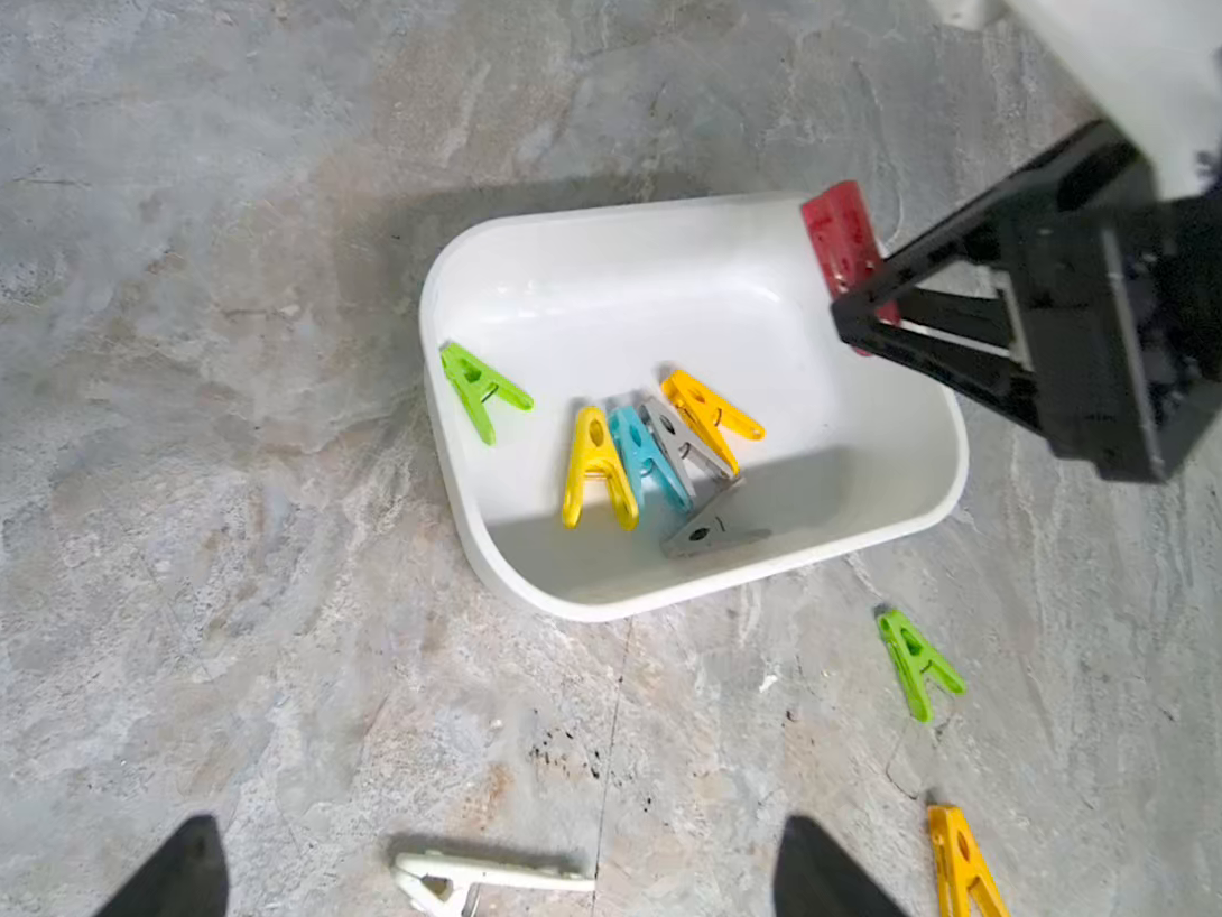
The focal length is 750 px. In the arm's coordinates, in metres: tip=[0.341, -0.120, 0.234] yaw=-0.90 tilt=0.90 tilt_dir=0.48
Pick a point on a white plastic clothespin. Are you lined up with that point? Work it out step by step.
White plastic clothespin: pixel (444, 880)
Going straight down, the gripper lands at: (368, 787)
Error right in the image ≈ 0.031 m
Error up in the image ≈ -0.031 m
Image right, in the arm's axes = (cos(yaw), sin(yaw)) = (cos(-0.90), sin(-0.90)) = (0.622, -0.783)
Image up, in the arm's axes = (-sin(yaw), cos(yaw)) = (0.783, 0.622)
Move = error right × image right + error up × image up = 0.031 × (0.622, -0.783) + (-0.031) × (0.783, 0.622) = (-0.005, -0.044) m
Goal = tip + move = (0.341, -0.120) + (-0.005, -0.044) = (0.336, -0.164) m
Length of the move = √((-0.005)² + (-0.044)²) = 0.044 m
Lined up (within 0.02 m)? 0.044 ≥ 0.02, so no
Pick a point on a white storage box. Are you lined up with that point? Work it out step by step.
White storage box: pixel (594, 300)
Going straight down, the gripper lands at: (368, 787)
Error right in the image ≈ 0.102 m
Error up in the image ≈ 0.215 m
Image right, in the arm's axes = (cos(yaw), sin(yaw)) = (cos(-0.90), sin(-0.90)) = (0.622, -0.783)
Image up, in the arm's axes = (-sin(yaw), cos(yaw)) = (0.783, 0.622)
Move = error right × image right + error up × image up = 0.102 × (0.622, -0.783) + 0.215 × (0.783, 0.622) = (0.232, 0.054) m
Goal = tip + move = (0.341, -0.120) + (0.232, 0.054) = (0.573, -0.066) m
Length of the move = √(0.232² + 0.054²) = 0.238 m
Lined up (within 0.02 m)? 0.238 ≥ 0.02, so no
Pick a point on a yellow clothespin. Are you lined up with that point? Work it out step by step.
Yellow clothespin: pixel (594, 460)
Going straight down, the gripper lands at: (368, 787)
Error right in the image ≈ 0.097 m
Error up in the image ≈ 0.131 m
Image right, in the arm's axes = (cos(yaw), sin(yaw)) = (cos(-0.90), sin(-0.90)) = (0.622, -0.783)
Image up, in the arm's axes = (-sin(yaw), cos(yaw)) = (0.783, 0.622)
Move = error right × image right + error up × image up = 0.097 × (0.622, -0.783) + 0.131 × (0.783, 0.622) = (0.163, 0.006) m
Goal = tip + move = (0.341, -0.120) + (0.163, 0.006) = (0.504, -0.114) m
Length of the move = √(0.163² + 0.006²) = 0.163 m
Lined up (within 0.02 m)? 0.163 ≥ 0.02, so no
